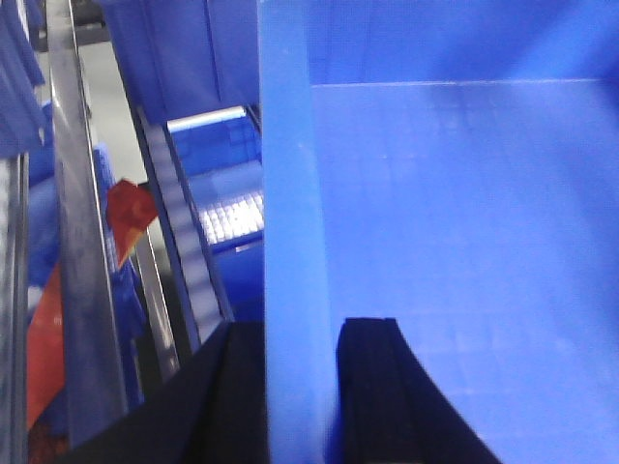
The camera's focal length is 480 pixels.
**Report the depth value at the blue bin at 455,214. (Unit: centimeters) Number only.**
29.9

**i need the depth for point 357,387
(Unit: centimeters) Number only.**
8.7

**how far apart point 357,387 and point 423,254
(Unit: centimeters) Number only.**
21.0

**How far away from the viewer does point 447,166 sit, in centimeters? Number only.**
31.6

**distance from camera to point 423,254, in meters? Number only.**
0.288

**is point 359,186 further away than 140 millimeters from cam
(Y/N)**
Y

